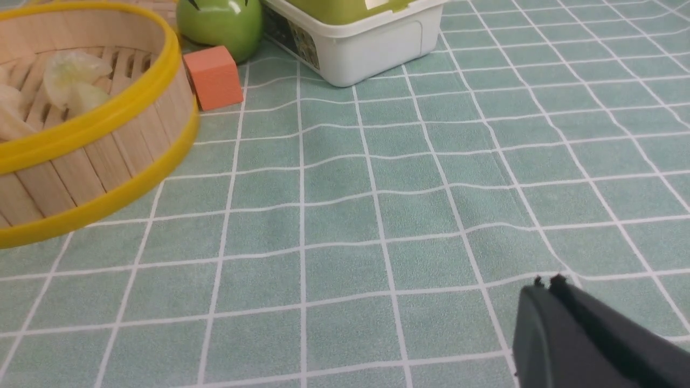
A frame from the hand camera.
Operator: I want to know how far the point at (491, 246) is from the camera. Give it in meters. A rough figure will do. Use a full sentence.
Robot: In camera coordinates, the point at (491, 246) has a depth of 0.28 meters.
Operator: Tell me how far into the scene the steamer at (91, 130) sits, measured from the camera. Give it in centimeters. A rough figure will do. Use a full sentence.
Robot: The depth of the steamer at (91, 130) is 29 centimeters.
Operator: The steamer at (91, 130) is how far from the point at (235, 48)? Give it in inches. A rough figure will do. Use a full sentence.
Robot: A straight line from the point at (235, 48) to the steamer at (91, 130) would be 7 inches long.
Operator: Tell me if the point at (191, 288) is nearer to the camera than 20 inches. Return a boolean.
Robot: true
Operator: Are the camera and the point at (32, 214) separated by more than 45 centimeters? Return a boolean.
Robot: false
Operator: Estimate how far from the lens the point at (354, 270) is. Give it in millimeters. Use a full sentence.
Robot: The distance from the camera to the point at (354, 270) is 276 millimeters.
